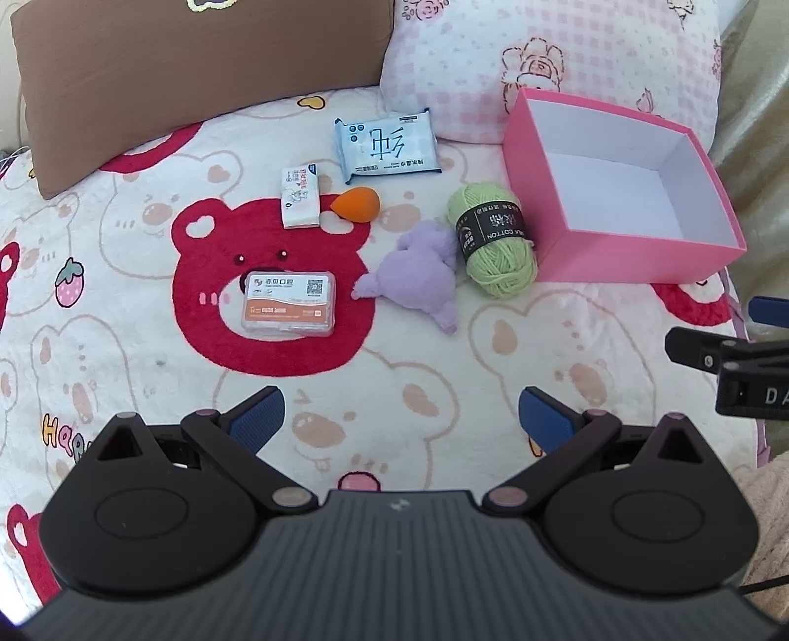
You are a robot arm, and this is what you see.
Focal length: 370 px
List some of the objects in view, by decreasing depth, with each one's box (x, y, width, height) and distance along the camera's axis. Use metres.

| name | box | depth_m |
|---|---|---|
| pink open box | [502, 89, 244, 195] | 0.432 |
| blue wet wipes pack | [334, 109, 107, 75] | 0.411 |
| orange makeup sponge | [330, 186, 50, 37] | 0.384 |
| small white box | [281, 164, 39, 65] | 0.384 |
| pink checkered pillow | [381, 0, 339, 148] | 0.376 |
| purple plush toy | [351, 220, 107, 114] | 0.348 |
| clear plastic box | [242, 271, 94, 65] | 0.336 |
| green yarn ball | [447, 183, 91, 115] | 0.328 |

